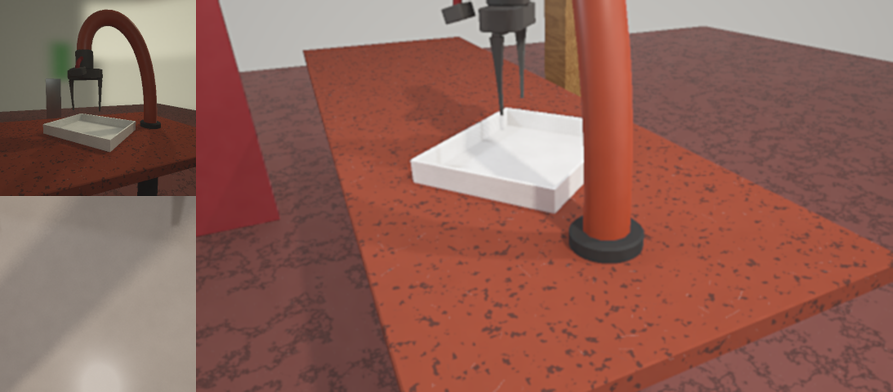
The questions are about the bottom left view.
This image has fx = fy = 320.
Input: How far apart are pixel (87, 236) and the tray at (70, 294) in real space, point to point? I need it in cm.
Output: 4.1 cm.
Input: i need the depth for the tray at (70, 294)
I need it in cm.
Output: 22.0 cm.
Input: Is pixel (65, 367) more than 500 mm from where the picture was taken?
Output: Nope.
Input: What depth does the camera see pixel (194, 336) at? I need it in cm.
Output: 23.4 cm.
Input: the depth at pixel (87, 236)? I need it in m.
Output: 0.210 m.
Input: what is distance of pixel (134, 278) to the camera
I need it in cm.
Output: 22.0 cm.
